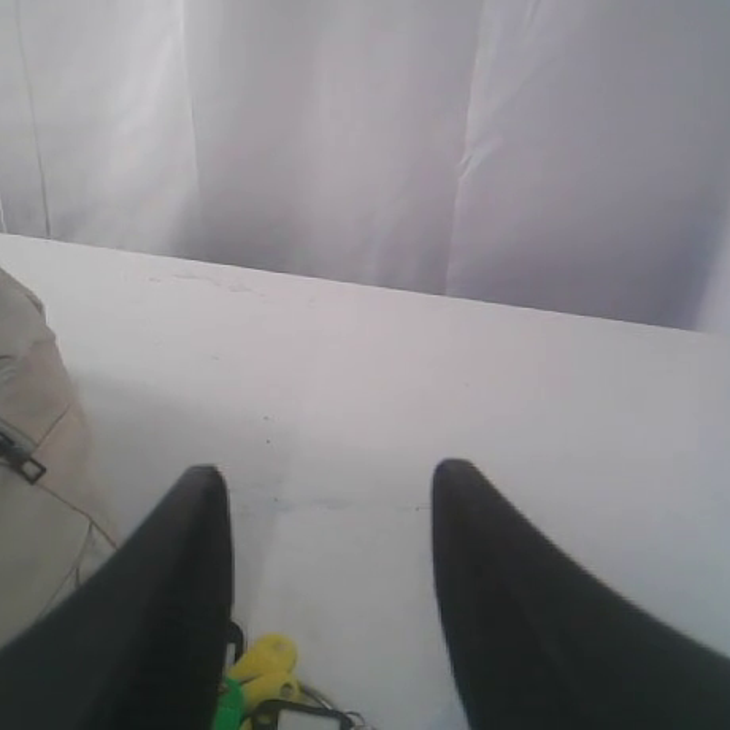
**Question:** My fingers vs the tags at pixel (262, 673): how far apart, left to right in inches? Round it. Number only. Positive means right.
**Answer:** -1

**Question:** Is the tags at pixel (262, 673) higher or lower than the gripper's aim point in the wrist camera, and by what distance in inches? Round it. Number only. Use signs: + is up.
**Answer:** -9

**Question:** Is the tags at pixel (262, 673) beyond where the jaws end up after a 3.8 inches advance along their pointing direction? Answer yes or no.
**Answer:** yes

